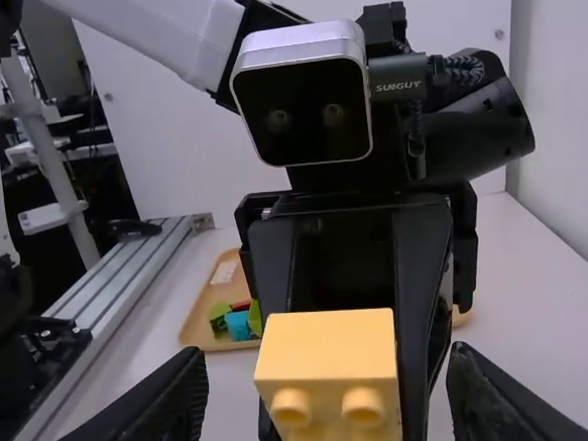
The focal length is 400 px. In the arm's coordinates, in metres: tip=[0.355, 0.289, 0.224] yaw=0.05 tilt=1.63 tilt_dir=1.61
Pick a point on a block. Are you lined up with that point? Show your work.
Block: at (327, 347)
Where the gripper would land, going straight down: (325, 365)
Error right in the image ≈ 0.002 m
Error up in the image ≈ -0.002 m
Image right, in the arm's axes = (cos(yaw), sin(yaw)) = (cos(0.05), sin(0.05)) = (0.999, 0.050)
Image up, in the arm's axes = (-sin(yaw), cos(yaw)) = (-0.050, 0.999)
Move = error right · image right + error up · image up = 0.002 · (0.999, 0.050) + (-0.002) · (-0.050, 0.999) = (0.002, -0.002) m
New position = tip + move = (0.355, 0.289) + (0.002, -0.002) = (0.357, 0.287) m
Distance to move = √(0.002² + (-0.002)²) = 0.003 m
Lined up (within 0.02 m)? 0.003 < 0.02, so yes
